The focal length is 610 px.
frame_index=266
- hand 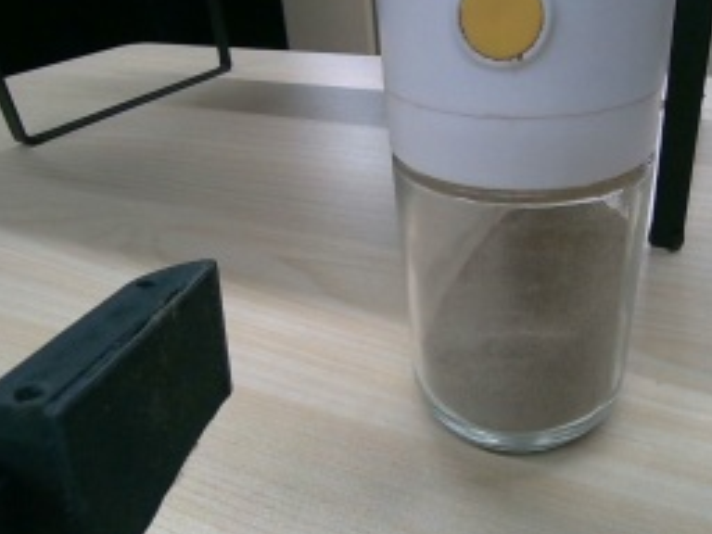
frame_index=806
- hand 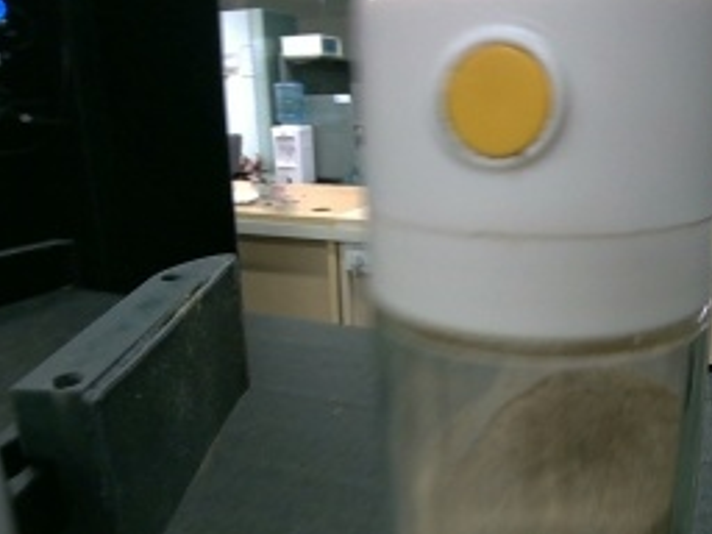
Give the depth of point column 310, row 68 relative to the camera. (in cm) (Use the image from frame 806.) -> 493.7 cm.
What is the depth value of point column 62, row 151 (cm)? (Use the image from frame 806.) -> 132.1 cm.
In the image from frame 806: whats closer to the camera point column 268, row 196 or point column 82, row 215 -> Point column 82, row 215.
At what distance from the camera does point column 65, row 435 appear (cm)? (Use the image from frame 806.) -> 6.7 cm.
